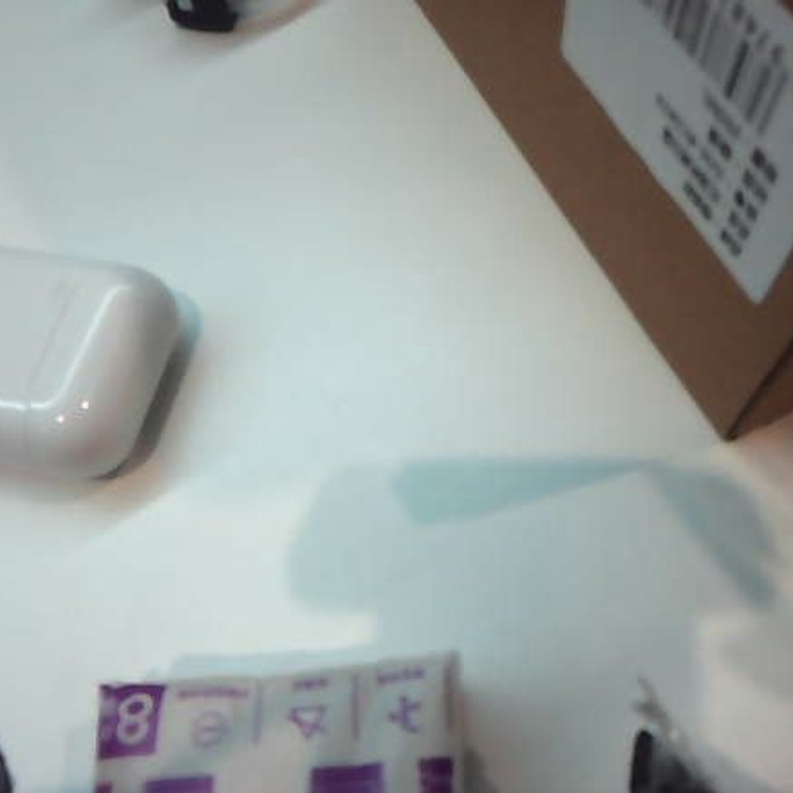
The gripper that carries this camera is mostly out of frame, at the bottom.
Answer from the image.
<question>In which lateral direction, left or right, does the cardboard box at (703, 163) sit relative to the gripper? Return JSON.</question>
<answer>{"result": "right"}</answer>
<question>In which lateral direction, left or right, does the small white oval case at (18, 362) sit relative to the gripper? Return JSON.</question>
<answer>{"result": "left"}</answer>
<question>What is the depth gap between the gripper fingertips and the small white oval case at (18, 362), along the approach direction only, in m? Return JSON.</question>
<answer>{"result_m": 0.068}</answer>
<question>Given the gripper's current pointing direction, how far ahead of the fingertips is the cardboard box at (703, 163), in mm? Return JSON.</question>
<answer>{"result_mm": 57}</answer>
